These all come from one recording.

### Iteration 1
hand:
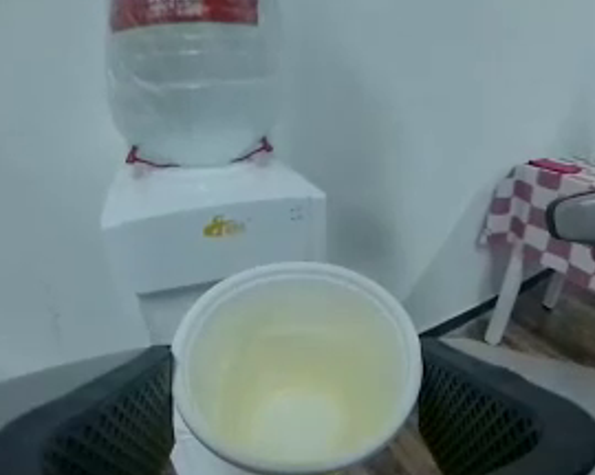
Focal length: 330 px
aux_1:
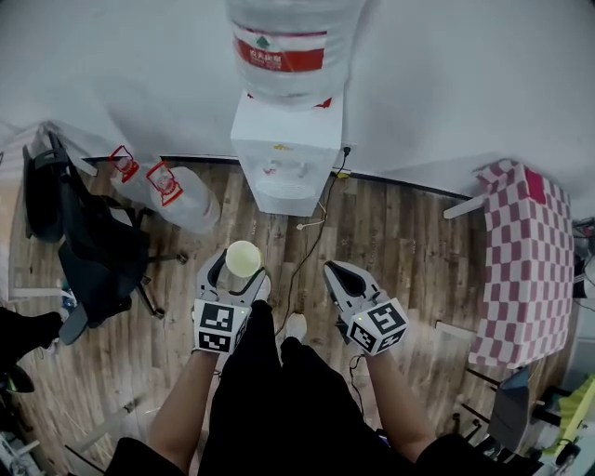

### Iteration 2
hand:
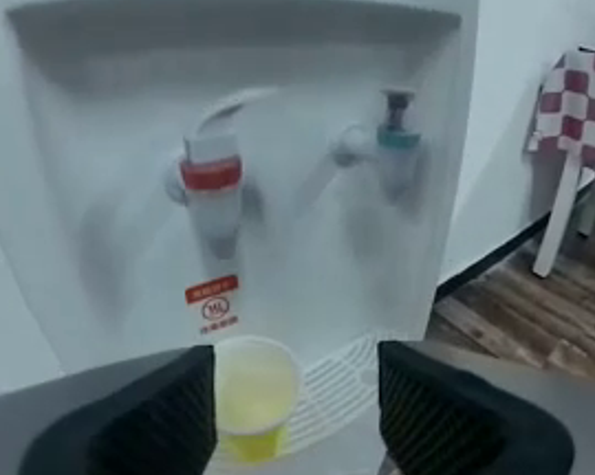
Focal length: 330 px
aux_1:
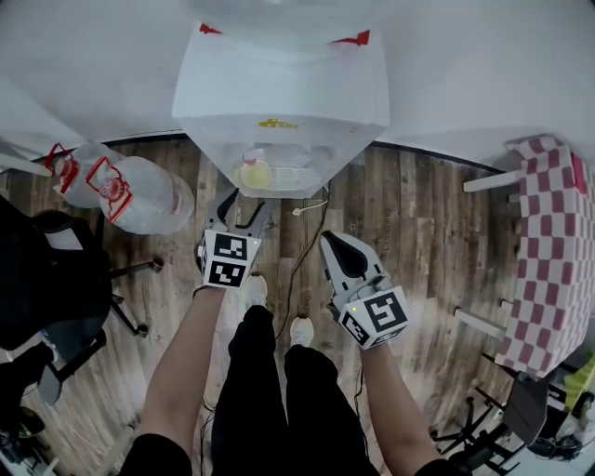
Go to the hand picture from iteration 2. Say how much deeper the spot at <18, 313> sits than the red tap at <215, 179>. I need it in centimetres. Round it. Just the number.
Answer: 25
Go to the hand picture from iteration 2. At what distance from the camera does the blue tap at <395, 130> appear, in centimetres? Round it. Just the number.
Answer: 16
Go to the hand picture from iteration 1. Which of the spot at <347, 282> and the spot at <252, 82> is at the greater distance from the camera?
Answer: spot at <252, 82>
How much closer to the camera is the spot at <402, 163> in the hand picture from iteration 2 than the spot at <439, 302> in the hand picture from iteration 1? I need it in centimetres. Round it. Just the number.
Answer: 105
